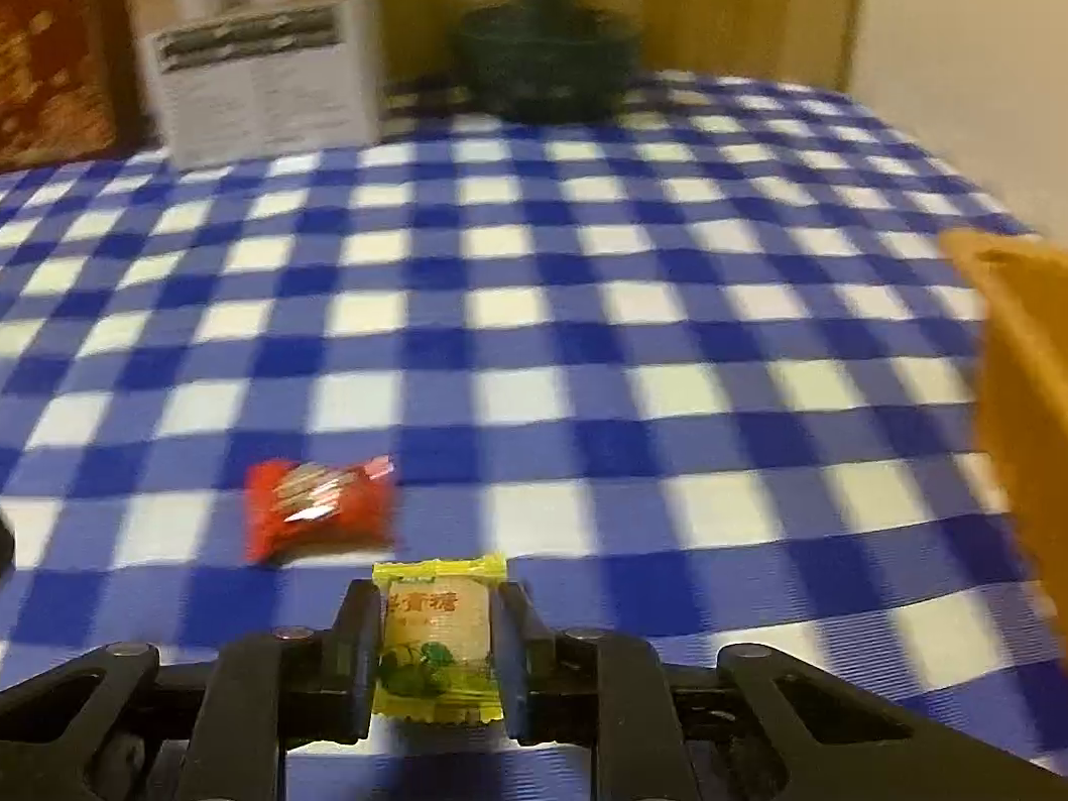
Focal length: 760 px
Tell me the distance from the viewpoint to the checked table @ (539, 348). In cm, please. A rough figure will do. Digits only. 27
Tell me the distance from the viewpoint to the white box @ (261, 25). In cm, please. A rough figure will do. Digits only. 38
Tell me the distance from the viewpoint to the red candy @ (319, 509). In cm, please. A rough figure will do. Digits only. 20
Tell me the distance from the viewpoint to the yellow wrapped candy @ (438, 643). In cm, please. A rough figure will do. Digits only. 13
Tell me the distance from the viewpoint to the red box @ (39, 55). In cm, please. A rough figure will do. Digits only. 40
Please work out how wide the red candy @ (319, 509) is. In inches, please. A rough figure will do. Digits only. 1
